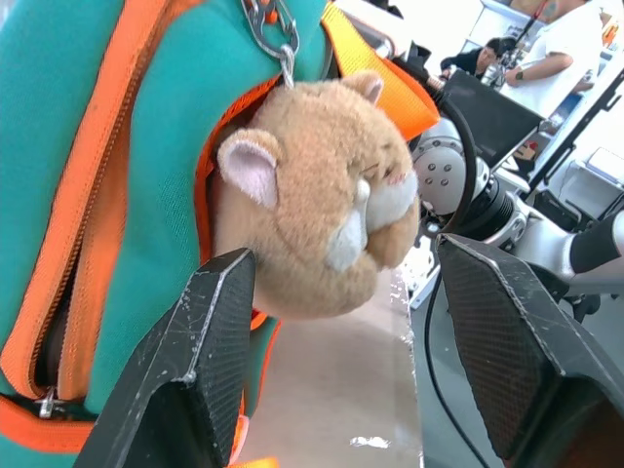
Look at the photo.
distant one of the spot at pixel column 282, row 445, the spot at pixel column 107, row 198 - The spot at pixel column 282, row 445.
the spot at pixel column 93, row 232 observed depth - 10.5 centimeters.
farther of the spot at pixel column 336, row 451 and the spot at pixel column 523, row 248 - The spot at pixel column 523, row 248.
